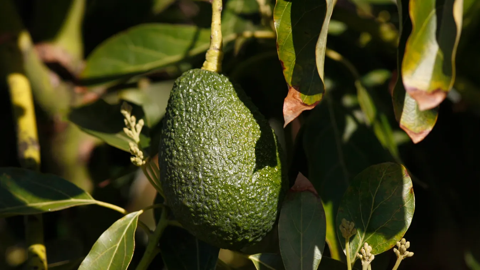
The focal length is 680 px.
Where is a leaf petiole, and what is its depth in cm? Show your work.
Pixel: (112, 206)
Edge pixels: (95, 201), (127, 212)
Apparent size = √((127 − 95)² + (212 − 201)²) = 34 px
True size ≈ 2.0 cm
Depth = focal length × true size / apparent size = 680 × 2.0 / 34 = 40.0 cm
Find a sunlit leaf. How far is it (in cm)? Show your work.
Pixel: (143, 50)
Edge pixels: (82, 72), (210, 32)
Apparent size = √((210 − 82)² + (72 − 32)²) = 134 px
True size ≈ 9.6 cm
Depth = focal length × true size / apparent size = 680 × 9.6 / 134 = 48.7 cm
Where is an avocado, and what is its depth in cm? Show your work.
Pixel: (220, 162)
Edge pixels: (194, 69), (242, 247)
Apparent size = √((242 − 194)² + (247 − 69)²) = 184 px
True size ≈ 9.7 cm
Depth = focal length × true size / apparent size = 680 × 9.7 / 184 = 35.8 cm
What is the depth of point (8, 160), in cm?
60.6
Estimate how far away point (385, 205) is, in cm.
35.4
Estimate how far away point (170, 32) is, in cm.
49.0
